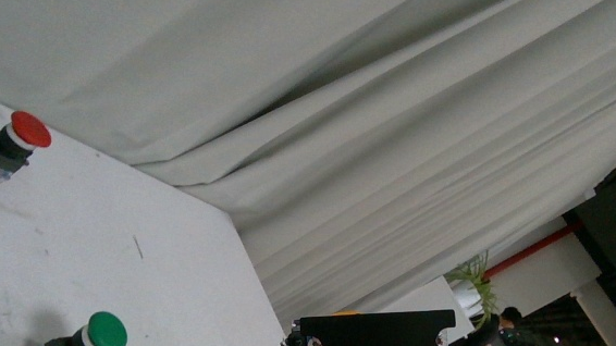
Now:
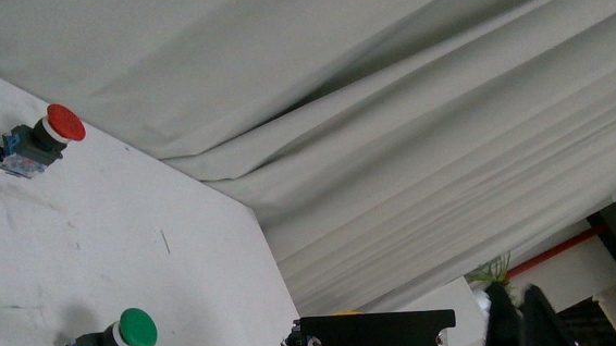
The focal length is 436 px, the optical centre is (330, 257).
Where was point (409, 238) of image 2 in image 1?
[387, 239]
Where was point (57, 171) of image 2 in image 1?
[23, 178]
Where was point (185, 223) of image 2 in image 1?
[159, 228]
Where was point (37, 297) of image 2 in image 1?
[4, 304]
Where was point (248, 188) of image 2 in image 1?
[224, 192]
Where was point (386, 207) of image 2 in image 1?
[362, 208]
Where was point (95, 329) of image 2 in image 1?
[63, 333]
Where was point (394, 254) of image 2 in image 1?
[373, 254]
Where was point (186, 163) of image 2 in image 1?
[159, 169]
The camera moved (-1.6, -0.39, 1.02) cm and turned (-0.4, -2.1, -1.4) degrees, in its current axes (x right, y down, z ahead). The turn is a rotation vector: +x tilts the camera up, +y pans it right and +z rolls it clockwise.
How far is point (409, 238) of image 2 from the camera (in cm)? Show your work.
Match in image 1: (387, 239)
Lens distortion: small
Without the rotation = (387, 239) rotated by (0.4, 2.1, 1.4) degrees = (404, 237)
Disparity in x = 404 - 409 = -5 px, too small to triangulate
Depth by eye ≈ 134.3 cm
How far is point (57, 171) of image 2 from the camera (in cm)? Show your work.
Match in image 1: (23, 178)
Lens distortion: small
Without the rotation = (23, 178) rotated by (0.4, 2.1, 1.4) degrees = (48, 170)
Disparity in x = 48 - 57 = -9 px, too small to triangulate
Depth by eye ≈ 46.3 cm
